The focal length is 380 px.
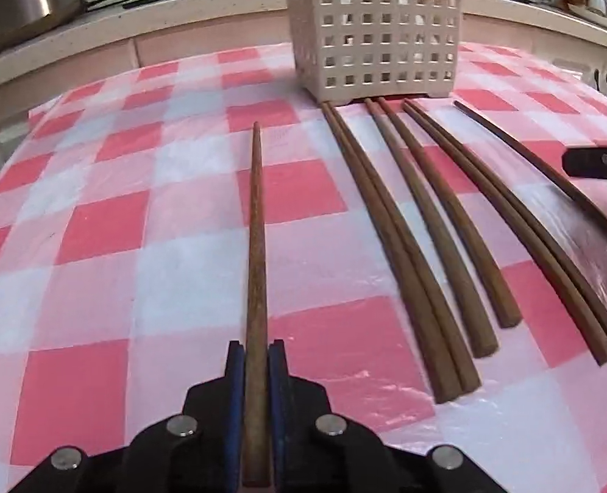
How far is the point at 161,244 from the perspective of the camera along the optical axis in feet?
0.618

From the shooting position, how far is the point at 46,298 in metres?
0.162

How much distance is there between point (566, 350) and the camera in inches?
5.20

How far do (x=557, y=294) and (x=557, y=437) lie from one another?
0.240 feet

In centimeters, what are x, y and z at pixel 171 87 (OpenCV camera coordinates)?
(-14.7, -18.6, 38.9)

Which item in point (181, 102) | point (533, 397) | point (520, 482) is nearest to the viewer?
point (520, 482)

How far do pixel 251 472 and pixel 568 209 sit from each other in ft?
0.769

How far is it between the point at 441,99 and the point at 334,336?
28.0 cm

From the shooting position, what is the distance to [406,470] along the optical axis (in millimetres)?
70

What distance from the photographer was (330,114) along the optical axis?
0.288 m

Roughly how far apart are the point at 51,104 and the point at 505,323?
60.1 cm

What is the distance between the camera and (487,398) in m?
0.122

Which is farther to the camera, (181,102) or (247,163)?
(181,102)

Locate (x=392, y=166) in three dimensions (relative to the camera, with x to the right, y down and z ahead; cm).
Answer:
(5.7, -5.1, 23.3)

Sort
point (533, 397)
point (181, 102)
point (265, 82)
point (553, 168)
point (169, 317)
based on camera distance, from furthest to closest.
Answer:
point (265, 82) > point (181, 102) > point (553, 168) > point (169, 317) > point (533, 397)

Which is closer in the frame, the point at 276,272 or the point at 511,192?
the point at 276,272

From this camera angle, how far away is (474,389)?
0.406 feet

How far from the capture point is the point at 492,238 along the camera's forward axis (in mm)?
183

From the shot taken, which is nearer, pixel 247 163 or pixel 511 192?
pixel 511 192

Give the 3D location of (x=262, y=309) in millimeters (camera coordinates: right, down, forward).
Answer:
(-16, 25, 149)

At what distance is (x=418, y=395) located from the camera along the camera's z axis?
126mm

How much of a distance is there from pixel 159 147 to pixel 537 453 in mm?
300

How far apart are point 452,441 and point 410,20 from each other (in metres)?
0.302
